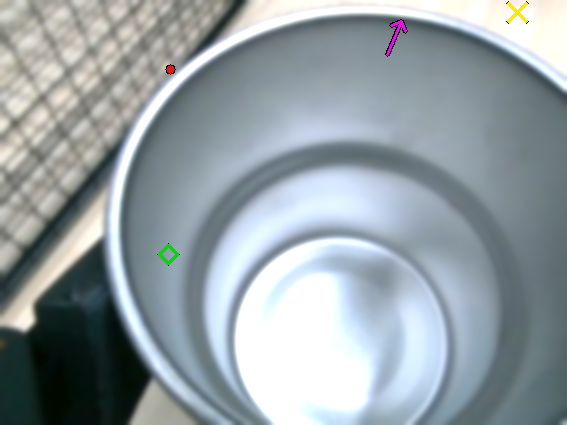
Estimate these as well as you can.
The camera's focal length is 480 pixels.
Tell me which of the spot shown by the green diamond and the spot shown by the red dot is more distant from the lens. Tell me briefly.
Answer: The spot shown by the red dot, it's more distant.
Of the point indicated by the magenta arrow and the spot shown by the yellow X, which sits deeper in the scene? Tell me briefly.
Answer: My answer is the spot shown by the yellow X.
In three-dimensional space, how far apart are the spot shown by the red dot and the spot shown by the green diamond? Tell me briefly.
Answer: I'd say 0.199 m.
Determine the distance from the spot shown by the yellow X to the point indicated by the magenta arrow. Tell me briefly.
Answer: Close to 0.257 m.
